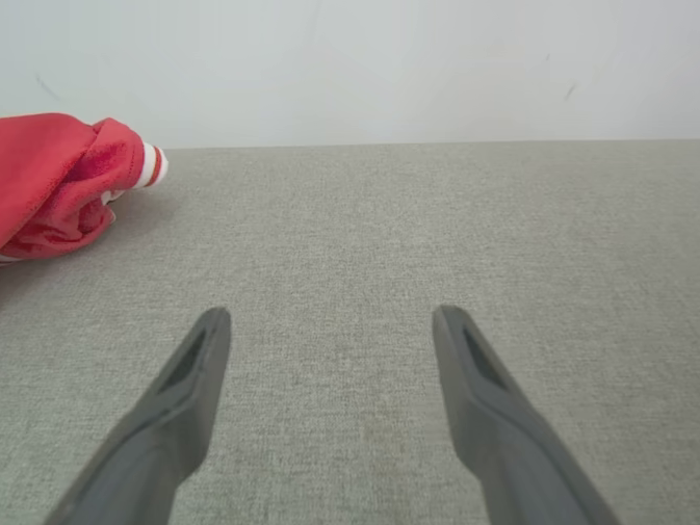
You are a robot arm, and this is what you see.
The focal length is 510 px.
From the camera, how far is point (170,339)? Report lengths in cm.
Roughly 22.2 centimeters.
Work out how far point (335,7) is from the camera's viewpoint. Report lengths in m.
Roughly 0.536 meters.
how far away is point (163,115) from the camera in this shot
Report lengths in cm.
Roughly 58.1 centimeters.
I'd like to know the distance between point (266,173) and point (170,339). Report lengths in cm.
Roughly 18.2 centimeters.
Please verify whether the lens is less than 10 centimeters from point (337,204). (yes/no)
No.
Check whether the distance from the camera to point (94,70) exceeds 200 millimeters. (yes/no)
Yes.
